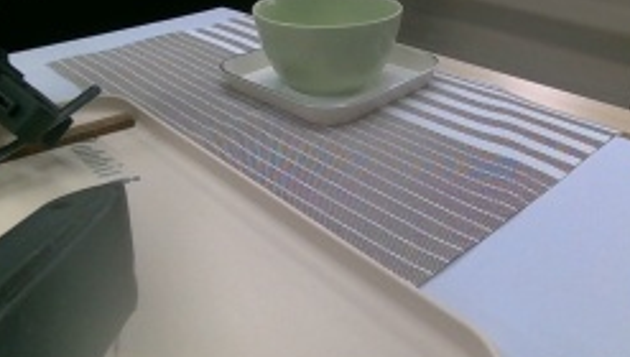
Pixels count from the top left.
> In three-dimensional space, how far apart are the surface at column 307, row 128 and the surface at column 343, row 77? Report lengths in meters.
0.053
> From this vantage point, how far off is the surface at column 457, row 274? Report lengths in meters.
0.264
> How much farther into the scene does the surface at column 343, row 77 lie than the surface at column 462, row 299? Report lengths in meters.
0.174
